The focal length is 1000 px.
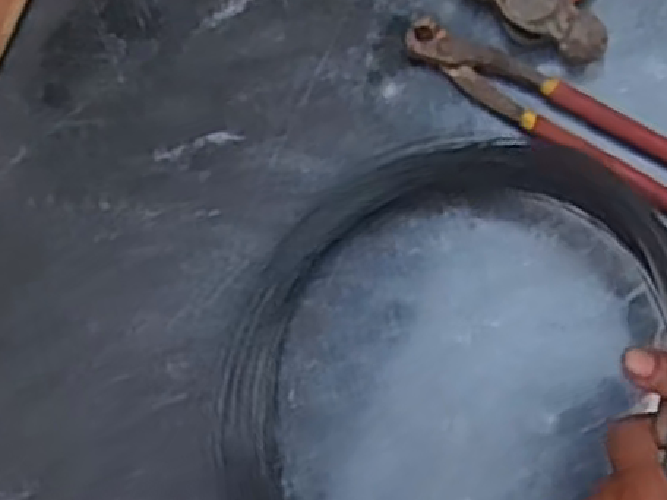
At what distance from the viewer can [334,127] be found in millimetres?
664

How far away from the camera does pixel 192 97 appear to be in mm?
690

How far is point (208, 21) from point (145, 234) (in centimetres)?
14.9

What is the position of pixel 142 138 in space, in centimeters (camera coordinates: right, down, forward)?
(-11.9, -7.5, 69.2)

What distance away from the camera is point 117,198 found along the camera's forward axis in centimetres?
68.5

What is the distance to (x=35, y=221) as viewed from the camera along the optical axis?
27.22 inches

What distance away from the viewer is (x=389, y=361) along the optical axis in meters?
0.631

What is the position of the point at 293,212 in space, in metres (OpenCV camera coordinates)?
(-0.022, -0.025, 0.659)

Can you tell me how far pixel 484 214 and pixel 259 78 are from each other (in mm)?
177

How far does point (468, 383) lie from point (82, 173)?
285mm

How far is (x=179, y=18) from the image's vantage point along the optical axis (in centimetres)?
70.2

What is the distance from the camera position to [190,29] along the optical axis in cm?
69.9

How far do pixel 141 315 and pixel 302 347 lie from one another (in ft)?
0.337

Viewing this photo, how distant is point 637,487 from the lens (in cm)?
44.6

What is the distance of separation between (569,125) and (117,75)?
30.2cm

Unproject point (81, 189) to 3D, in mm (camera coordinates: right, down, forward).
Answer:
(-155, -41, 691)

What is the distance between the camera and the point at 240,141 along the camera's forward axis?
675mm

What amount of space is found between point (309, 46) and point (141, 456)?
278 millimetres
